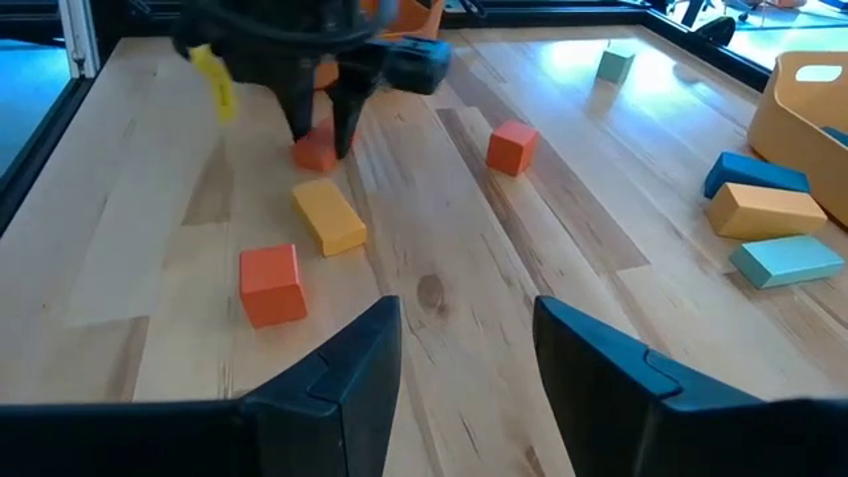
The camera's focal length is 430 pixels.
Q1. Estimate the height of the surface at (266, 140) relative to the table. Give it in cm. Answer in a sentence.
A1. It's 0.0 cm up.

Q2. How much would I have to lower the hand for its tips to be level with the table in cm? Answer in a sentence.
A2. The drop is 11.4 cm.

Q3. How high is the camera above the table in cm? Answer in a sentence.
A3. The camera is at 20.3 cm.

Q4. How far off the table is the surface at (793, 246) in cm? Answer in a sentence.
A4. Its height is 1.6 cm.

